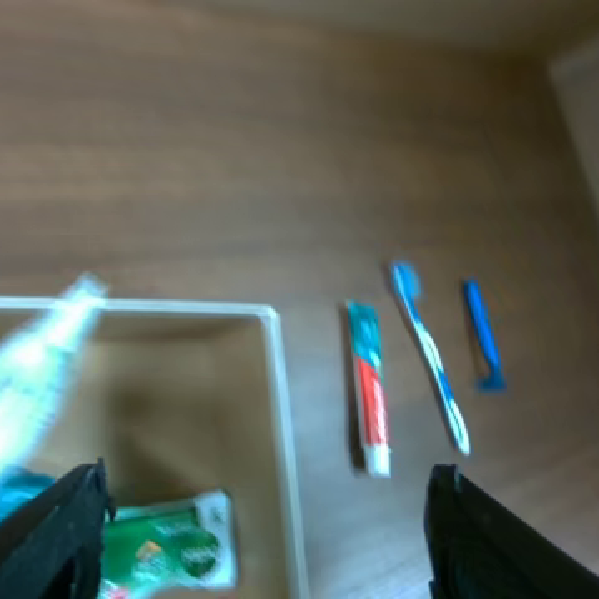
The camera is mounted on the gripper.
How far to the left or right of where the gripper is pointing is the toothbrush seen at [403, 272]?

right: 5.0 in

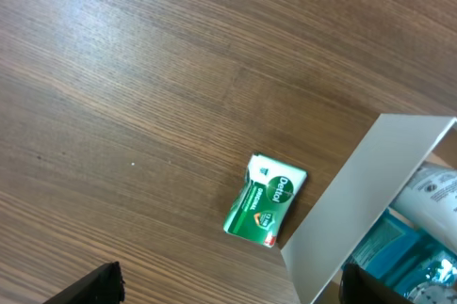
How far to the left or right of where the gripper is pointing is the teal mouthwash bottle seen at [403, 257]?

right: 5.2 in

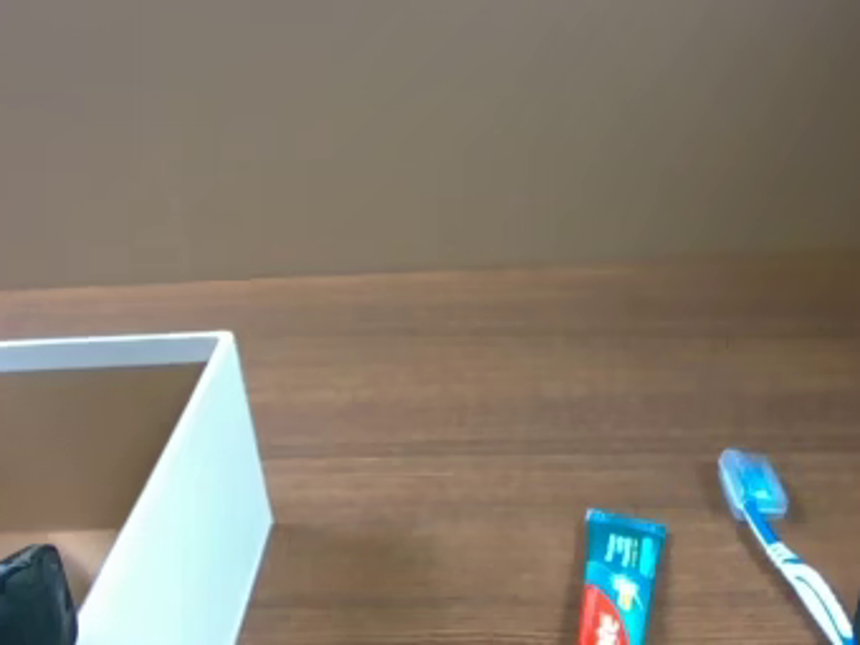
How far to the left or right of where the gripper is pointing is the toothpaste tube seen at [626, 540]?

right: 2.3 in

